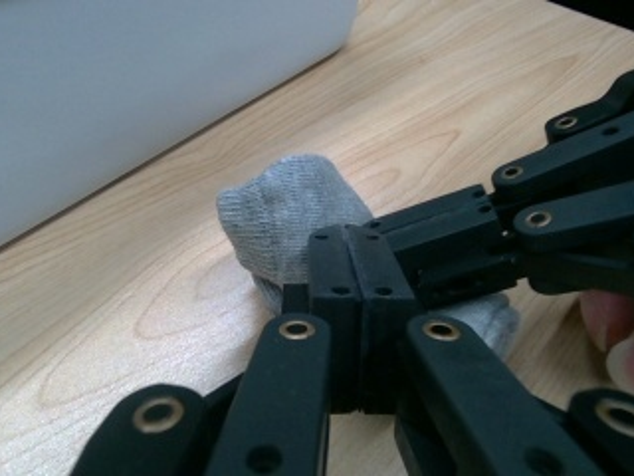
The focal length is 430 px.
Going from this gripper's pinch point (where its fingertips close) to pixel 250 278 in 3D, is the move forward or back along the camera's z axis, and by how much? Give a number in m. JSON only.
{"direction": "forward", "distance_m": 0.031}

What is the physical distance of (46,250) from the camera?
141 mm

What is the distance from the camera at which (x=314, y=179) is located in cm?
9.7

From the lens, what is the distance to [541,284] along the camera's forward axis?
9.7 cm

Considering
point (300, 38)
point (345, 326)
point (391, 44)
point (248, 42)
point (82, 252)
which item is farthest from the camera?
point (391, 44)

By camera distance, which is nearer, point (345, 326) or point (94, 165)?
point (345, 326)

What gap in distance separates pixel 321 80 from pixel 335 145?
5.8 centimetres

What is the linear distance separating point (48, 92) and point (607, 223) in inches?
5.76

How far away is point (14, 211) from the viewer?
134 millimetres

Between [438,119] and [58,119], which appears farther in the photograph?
[438,119]

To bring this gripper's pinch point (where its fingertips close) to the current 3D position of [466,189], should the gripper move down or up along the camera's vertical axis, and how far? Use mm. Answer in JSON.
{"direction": "up", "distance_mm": 18}

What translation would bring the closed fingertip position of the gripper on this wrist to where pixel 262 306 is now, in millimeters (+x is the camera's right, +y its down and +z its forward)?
(-23, 15, 24)

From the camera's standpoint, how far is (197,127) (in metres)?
0.18

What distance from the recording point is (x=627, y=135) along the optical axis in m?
0.10

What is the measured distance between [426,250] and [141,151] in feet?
0.40

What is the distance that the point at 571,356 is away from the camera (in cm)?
13.9

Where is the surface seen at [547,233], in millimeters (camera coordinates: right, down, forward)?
(46, -1, 87)

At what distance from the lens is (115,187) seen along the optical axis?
0.538 feet

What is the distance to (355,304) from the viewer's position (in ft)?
0.23

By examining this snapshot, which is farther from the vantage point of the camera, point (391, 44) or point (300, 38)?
point (391, 44)

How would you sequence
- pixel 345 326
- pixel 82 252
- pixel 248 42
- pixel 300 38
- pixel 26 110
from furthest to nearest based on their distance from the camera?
pixel 300 38, pixel 248 42, pixel 82 252, pixel 26 110, pixel 345 326

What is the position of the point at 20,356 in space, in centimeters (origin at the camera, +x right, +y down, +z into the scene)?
(-8.4, 3.3, 11.7)

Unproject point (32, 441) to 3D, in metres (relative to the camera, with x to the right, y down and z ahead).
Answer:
(-0.071, 0.051, 0.104)

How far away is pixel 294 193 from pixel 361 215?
20mm

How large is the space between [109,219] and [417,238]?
4.49 inches

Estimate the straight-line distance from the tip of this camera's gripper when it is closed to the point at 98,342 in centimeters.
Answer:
7.5

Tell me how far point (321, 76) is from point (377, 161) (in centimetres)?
7.5
